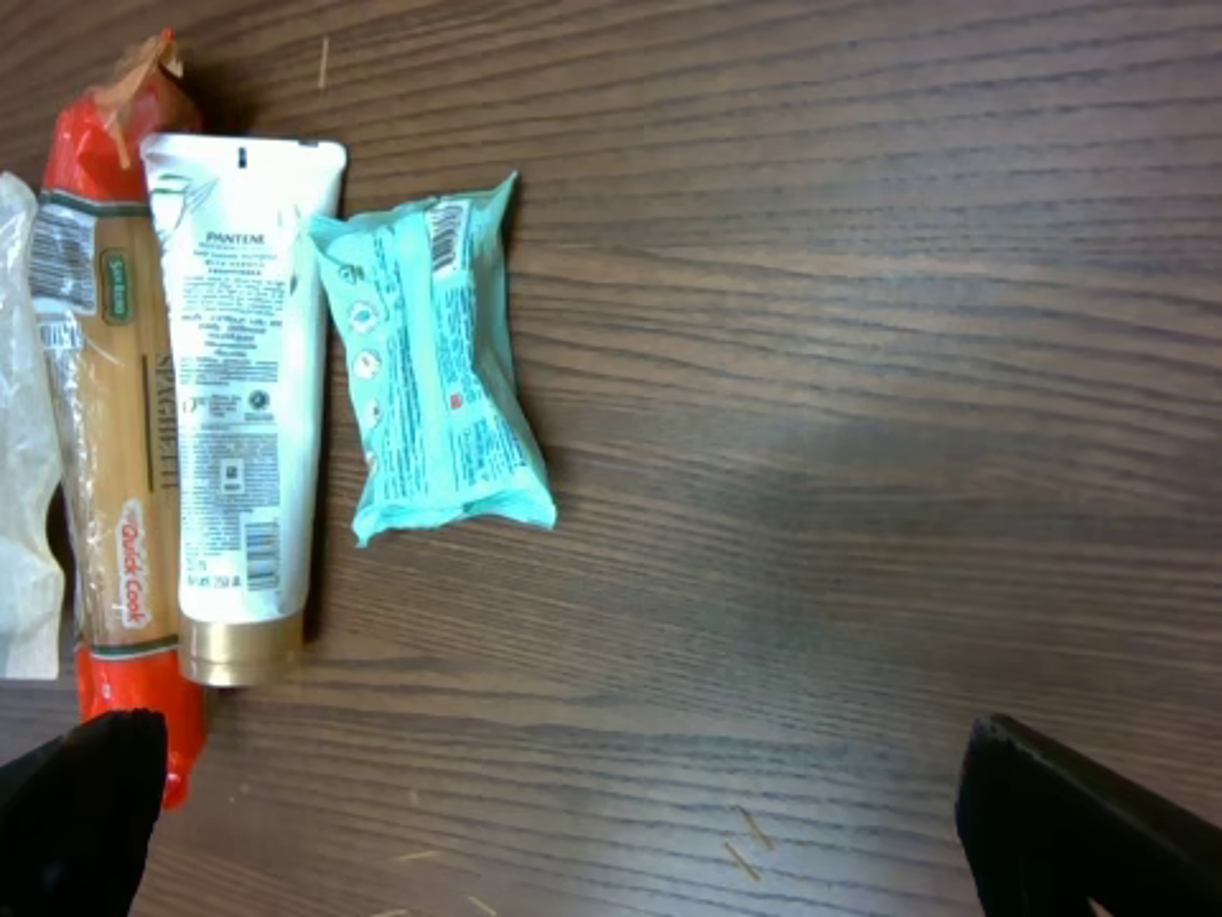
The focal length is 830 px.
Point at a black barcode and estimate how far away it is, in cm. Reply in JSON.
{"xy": [62, 238], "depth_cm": 31.1}
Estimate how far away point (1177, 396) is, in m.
0.241
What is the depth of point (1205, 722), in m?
0.244
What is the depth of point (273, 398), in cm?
32.4
